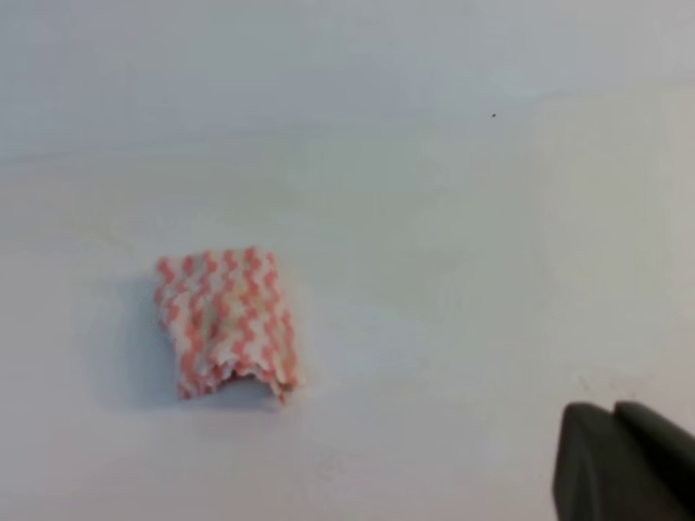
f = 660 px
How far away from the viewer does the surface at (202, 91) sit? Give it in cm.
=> 56.5 cm
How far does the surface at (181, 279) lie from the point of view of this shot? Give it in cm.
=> 39.3 cm
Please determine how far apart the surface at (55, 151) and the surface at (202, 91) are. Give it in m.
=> 0.136 m
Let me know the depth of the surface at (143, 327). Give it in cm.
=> 39.4 cm
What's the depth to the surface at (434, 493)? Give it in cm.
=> 30.4 cm
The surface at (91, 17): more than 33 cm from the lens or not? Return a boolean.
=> True
